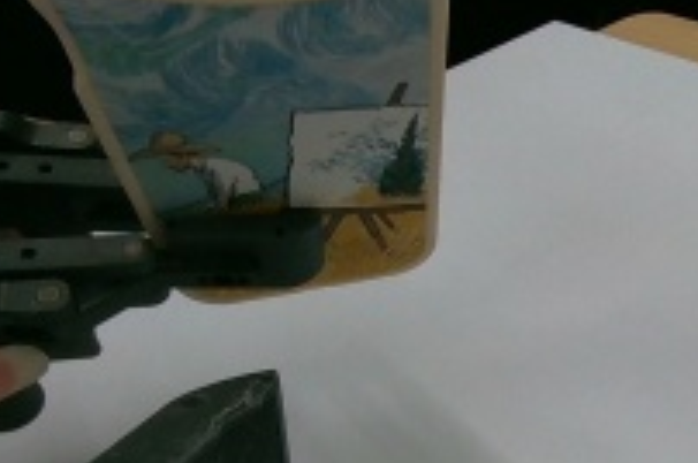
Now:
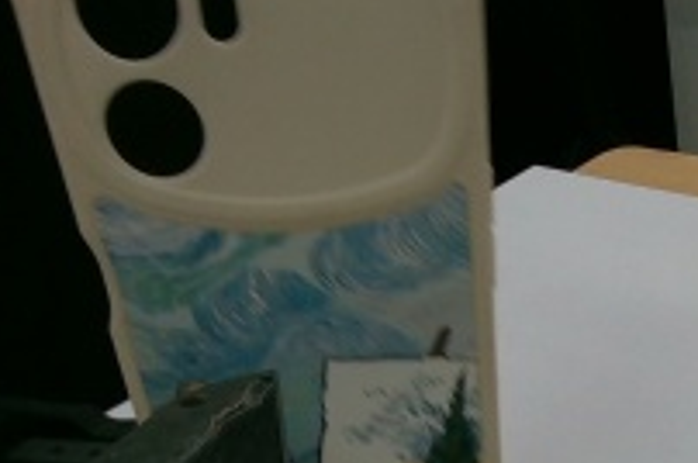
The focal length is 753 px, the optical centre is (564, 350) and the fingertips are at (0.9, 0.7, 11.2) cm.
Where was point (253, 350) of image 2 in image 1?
[224, 106]
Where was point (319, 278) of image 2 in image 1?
[287, 46]
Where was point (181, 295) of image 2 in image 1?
[148, 61]
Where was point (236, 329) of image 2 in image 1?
[206, 90]
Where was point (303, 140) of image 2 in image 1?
out of view
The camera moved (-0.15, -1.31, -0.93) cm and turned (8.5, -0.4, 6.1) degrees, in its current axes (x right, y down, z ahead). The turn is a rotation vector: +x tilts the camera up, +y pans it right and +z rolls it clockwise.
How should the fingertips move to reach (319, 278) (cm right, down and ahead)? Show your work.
Same point in image 1: (287, 46)
Lens distortion: small
With the camera's turn undone = (287, 46) rotated by (-8.5, 0.4, -6.1) degrees = (281, 199)
Disparity in y = 199 - 278 = -79 px
Pixels from centre = 199 - 350 = -151 px
Depth = (focal length · move down - pixels from centre · move ahead) / disparity = (753 · (-1.31) - (-151) · (-0.93)) / (-79) = (-986.43 - 140.43) / (-79) = -1126.86 / (-79) = 14.3 cm
Right of the camera = (x - centre x) · depth / focal length = (319 - 564) · 14.3 / 753 = -4.7 cm
Down from the camera = (y - centre y) · depth / focal length = (278 - 350) · 14.3 / 753 = -1.4 cm
From the fingertips = (right, down, depth) - fingertips = (-4.7, -1.4, 14.3) - (0.9, 0.7, 11.2) = (-5.6, -2.1, 3.1) cm
Between the fingers? no
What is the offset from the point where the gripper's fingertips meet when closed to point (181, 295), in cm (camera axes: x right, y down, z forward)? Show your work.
Same point in image 1: (148, 61)
Lens distortion: small
With the camera's turn undone = (148, 61) rotated by (-8.5, 0.4, -6.1) degrees = (150, 226)
Disparity in y = 226 - 295 = -69 px
Pixels from centre = 226 - 350 = -124 px
Depth = (focal length · move down - pixels from centre · move ahead) / disparity = (753 · (-1.31) - (-124) · (-0.93)) / (-69) = (-986.43 - 115.32) / (-69) = -1101.75 / (-69) = 16.0 cm
Right of the camera = (x - centre x) · depth / focal length = (181 - 564) · 16.0 / 753 = -8.1 cm
Down from the camera = (y - centre y) · depth / focal length = (295 - 350) · 16.0 / 753 = -1.2 cm
From the fingertips = (right, down, depth) - fingertips = (-8.1, -1.2, 16.0) - (0.9, 0.7, 11.2) = (-9.0, -1.9, 4.8) cm
Between the fingers? no
